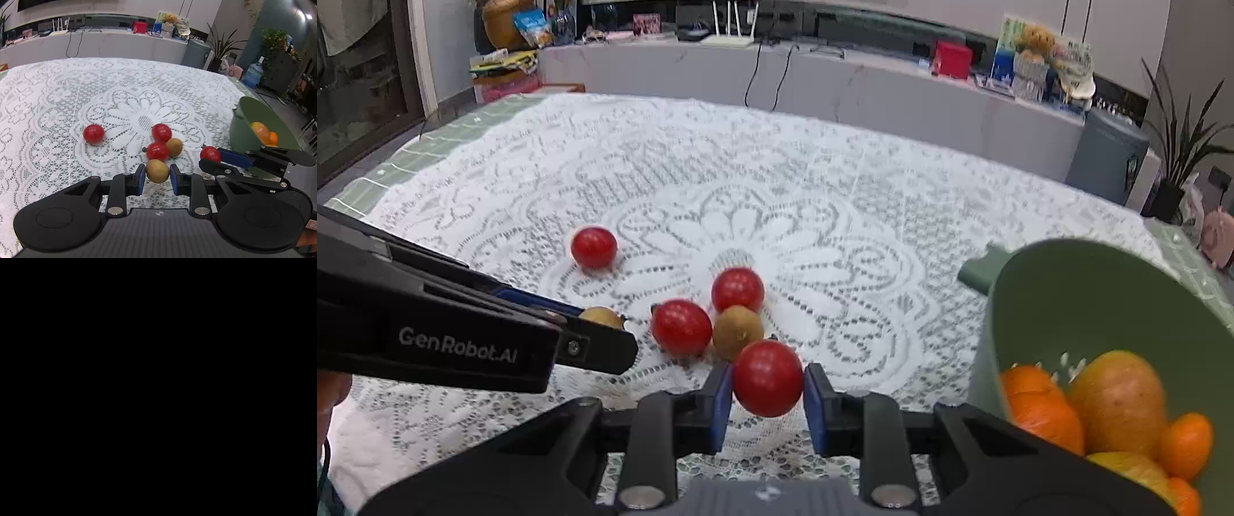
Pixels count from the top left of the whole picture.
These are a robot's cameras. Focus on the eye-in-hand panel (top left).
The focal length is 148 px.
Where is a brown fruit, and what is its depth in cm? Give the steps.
Position in the image: (157, 171)
Opposite edges: (157, 159), (157, 183)
Size in pixels = 183 - 159 = 24 px
Actual size: about 2.5 cm
Depth = focal length * actual size / size in pixels = 148 * 2.5 / 24 = 15.4 cm
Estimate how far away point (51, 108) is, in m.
0.23
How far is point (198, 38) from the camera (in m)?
1.57
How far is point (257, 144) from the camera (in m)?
0.19
